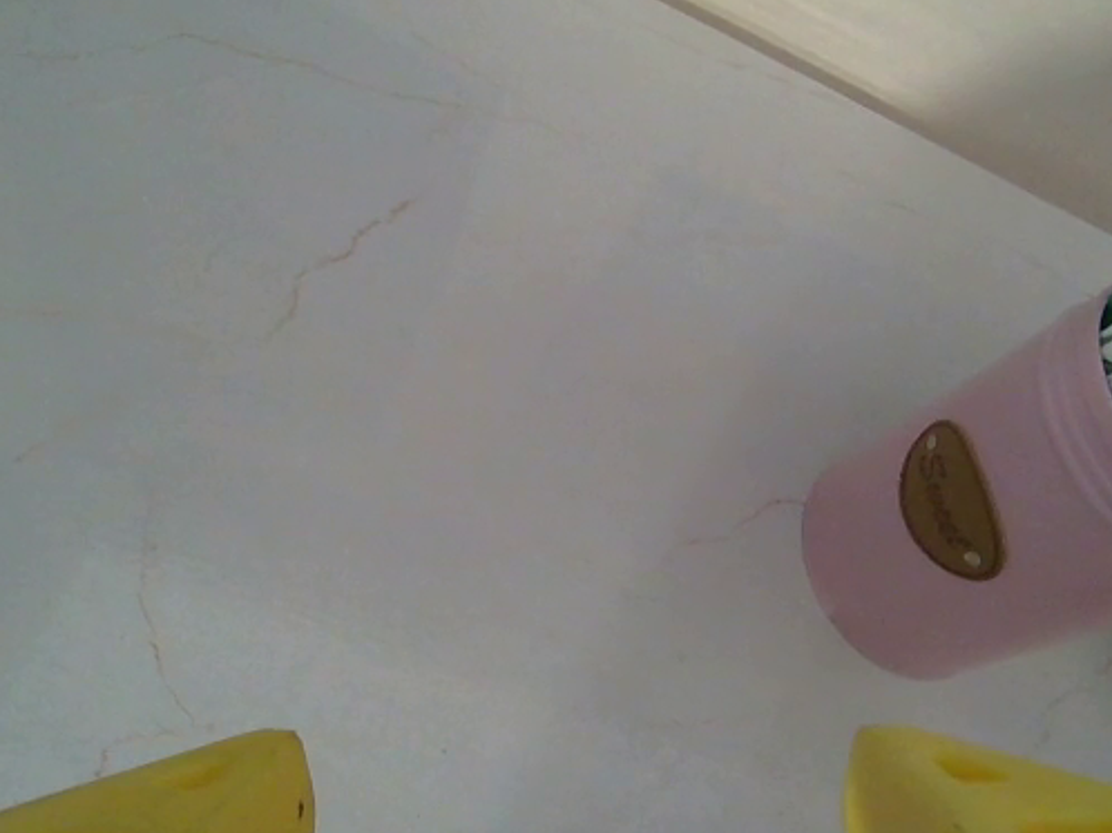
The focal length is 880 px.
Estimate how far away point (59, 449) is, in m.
0.29
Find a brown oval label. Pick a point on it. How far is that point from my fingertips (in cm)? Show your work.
Where the fingertips would meet: at (578, 772), depth ≈ 9.4 cm
Brown oval label: at (947, 508), depth ≈ 30.4 cm
Ahead = object depth - fingertip depth = 30.4 - 9.4 = 21.0 cm
Right of the fingertips ≈ 13.2 cm
Down from the fingertips ≈ -1.3 cm
Straight-line distance = √(ahead² + right² + down²) = √(21.0² + 13.2² + (-1.3)²) = 24.8 cm
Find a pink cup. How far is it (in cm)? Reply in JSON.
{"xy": [1005, 525], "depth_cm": 28.5}
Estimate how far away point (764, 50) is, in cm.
54.2
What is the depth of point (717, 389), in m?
0.40
